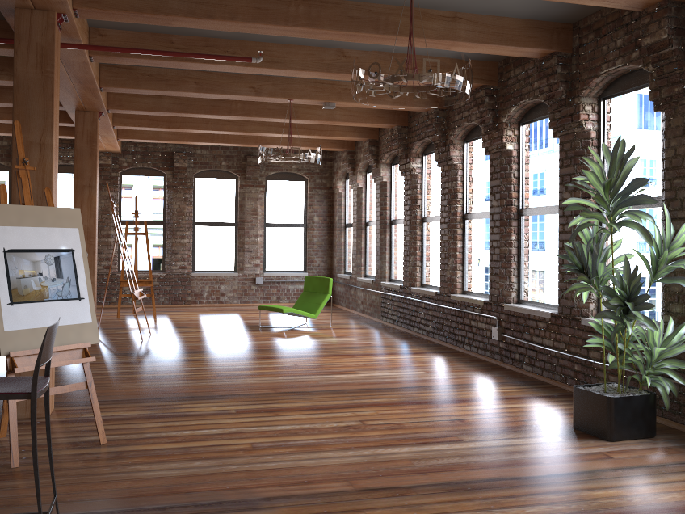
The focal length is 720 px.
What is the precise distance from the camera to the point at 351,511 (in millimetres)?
3621

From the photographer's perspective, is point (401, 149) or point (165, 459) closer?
point (165, 459)

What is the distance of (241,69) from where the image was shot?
736cm

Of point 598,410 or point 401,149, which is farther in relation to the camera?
point 401,149

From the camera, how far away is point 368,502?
3.76 m

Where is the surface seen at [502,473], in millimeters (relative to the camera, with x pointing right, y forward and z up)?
(934, 4232, -1268)

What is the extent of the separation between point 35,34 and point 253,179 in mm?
9612

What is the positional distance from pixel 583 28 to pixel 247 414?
14.6ft

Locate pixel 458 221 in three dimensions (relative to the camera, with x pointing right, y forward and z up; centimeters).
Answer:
(151, 932, 47)

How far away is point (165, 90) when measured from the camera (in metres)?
8.45

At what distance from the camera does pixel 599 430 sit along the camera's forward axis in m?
5.01

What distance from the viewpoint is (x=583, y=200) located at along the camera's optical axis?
199 inches

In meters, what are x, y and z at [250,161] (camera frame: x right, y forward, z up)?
(-1.92, 14.80, 1.99)

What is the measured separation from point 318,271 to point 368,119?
5.46m

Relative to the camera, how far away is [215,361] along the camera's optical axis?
26.4 feet

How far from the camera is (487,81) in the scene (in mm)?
7921

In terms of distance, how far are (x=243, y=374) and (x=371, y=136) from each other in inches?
238

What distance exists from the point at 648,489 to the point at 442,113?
625 cm

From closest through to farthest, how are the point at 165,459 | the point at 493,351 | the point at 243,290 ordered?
the point at 165,459 → the point at 493,351 → the point at 243,290

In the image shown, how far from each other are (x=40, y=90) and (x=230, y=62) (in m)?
2.25

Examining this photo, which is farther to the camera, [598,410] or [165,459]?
[598,410]

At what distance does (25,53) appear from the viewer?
5347 millimetres

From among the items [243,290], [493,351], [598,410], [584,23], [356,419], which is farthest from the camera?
[243,290]
